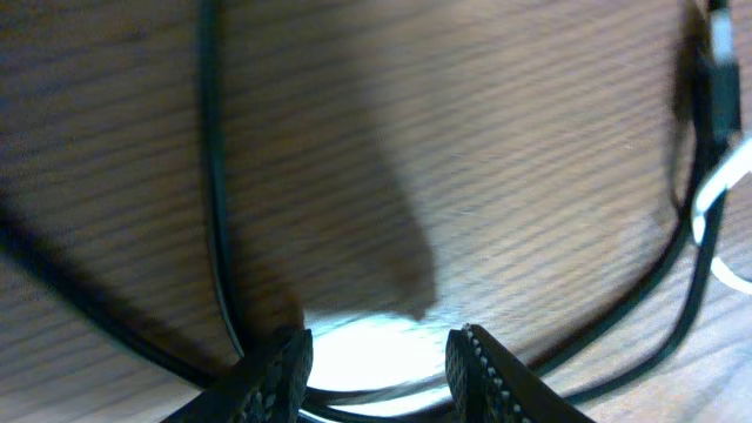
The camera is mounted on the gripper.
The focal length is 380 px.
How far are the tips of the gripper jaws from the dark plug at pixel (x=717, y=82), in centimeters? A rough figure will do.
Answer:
13
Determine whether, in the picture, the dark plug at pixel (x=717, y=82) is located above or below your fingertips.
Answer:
above
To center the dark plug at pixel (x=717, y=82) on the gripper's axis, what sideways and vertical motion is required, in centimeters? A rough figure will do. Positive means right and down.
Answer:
(11, -6)
